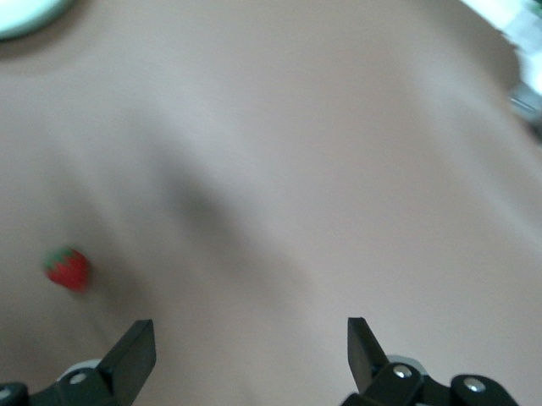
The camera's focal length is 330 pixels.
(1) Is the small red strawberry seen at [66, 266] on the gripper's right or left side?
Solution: Left, as far as I can tell.
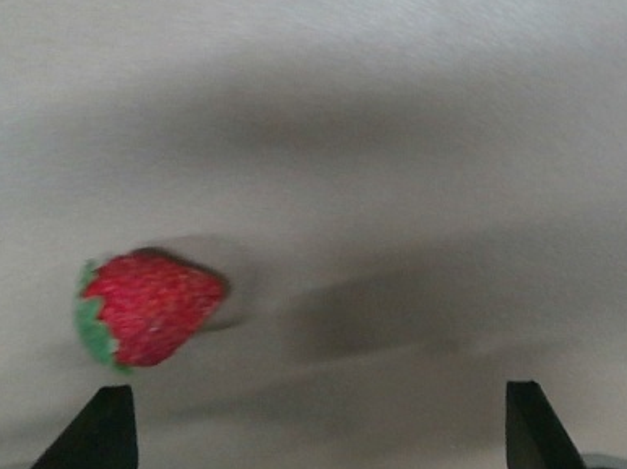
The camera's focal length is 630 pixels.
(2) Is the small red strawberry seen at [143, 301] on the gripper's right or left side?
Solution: Left, as far as I can tell.
